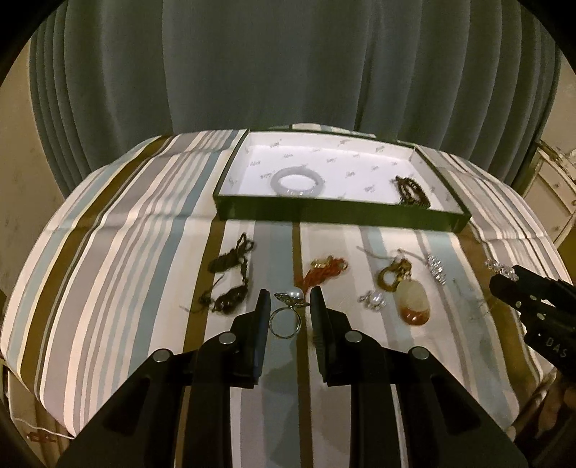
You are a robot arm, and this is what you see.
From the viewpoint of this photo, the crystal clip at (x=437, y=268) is 8.2 inches away.
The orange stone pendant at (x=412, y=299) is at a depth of 6.9 inches.
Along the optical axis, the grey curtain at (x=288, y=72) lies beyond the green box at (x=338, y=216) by 12.0 inches.
